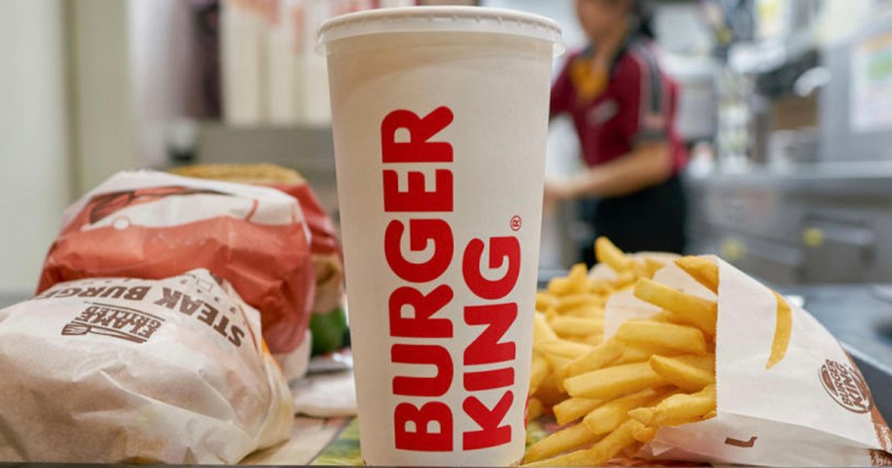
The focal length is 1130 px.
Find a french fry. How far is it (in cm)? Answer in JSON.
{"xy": [613, 381], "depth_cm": 48.2}
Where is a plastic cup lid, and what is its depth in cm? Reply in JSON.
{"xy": [441, 22], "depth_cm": 42.5}
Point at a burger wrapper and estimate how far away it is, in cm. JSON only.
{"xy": [196, 241], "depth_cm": 53.9}
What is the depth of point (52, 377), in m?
0.441
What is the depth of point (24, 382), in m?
0.441
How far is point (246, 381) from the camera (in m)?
0.488
